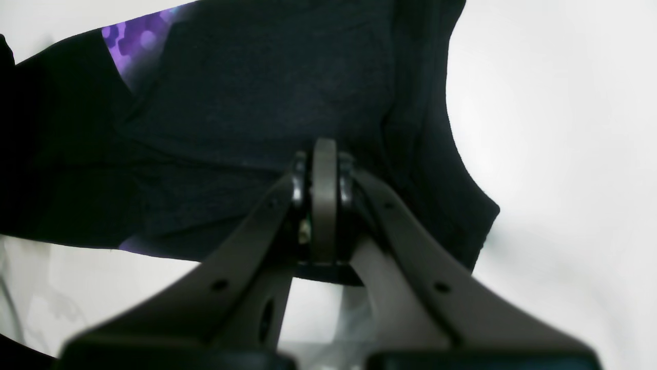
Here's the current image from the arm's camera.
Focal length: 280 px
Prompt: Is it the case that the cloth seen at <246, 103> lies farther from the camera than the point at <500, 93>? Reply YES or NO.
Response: YES

